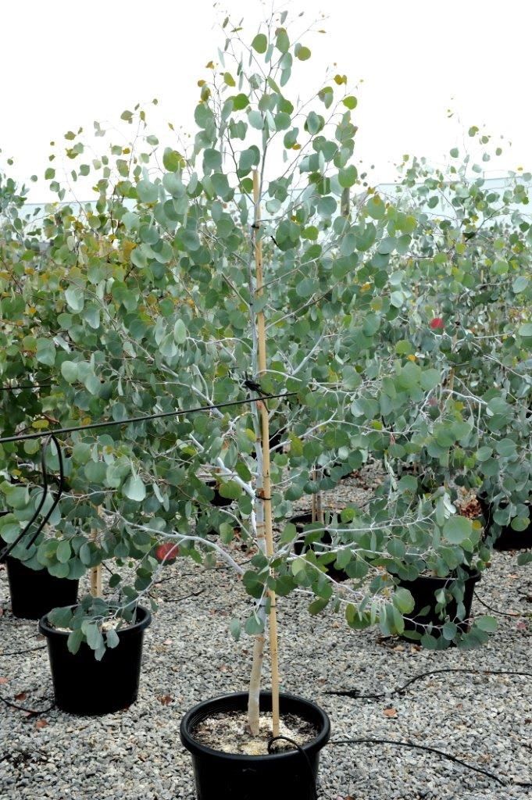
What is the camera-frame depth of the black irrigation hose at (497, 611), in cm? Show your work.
Edges: (474, 593), (519, 616)
Real size across the line of sight ~ 25.0 cm
Size in the image = sqrt((519 - 474)**2 + (616 - 593)**2) = 51 px
Focal length ~ 770 px
Depth = focal length * real size / size in the image = 770 * 25.0 / 51 = 377.5 cm
